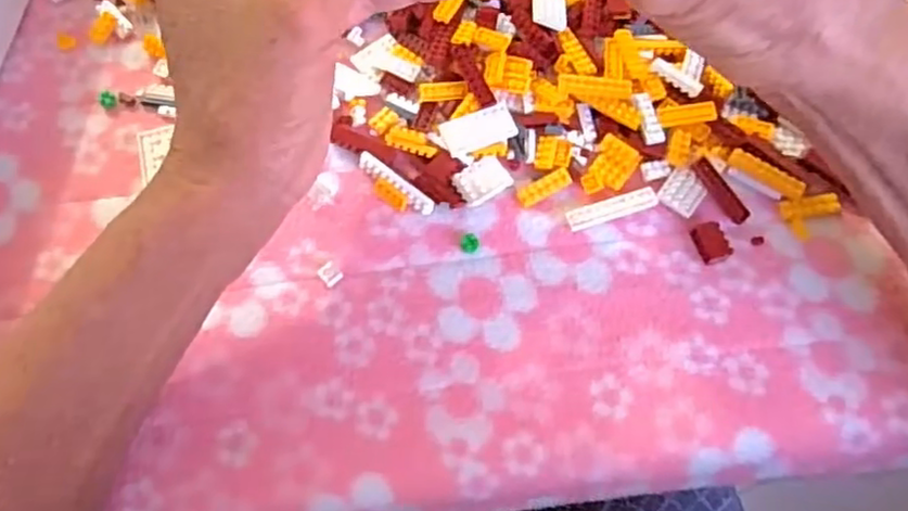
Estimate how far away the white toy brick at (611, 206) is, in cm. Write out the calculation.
Edge pixels: (566, 223), (657, 194)
Actual size ≈ 4.1 cm
Size in pixels = √((657 − 566)² + (223 − 194)²) = 96 px
Focal length ≈ 720 px
Distance from the camera = focal length × actual size / size in pixels = 720 × 4.1 / 96 = 30.7 cm
